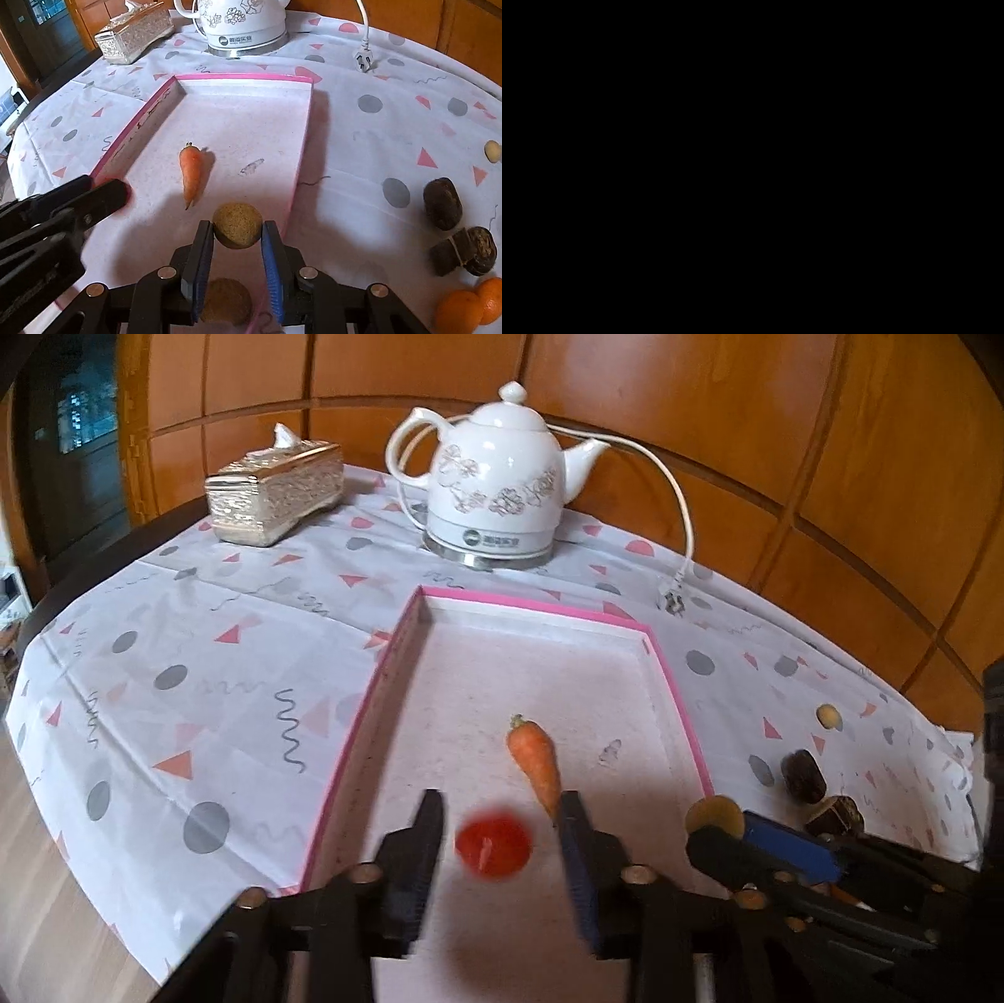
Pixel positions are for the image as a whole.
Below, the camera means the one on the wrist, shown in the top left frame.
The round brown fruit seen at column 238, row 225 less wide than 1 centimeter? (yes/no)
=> No.
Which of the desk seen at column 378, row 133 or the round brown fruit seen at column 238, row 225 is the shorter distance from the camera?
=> The round brown fruit.
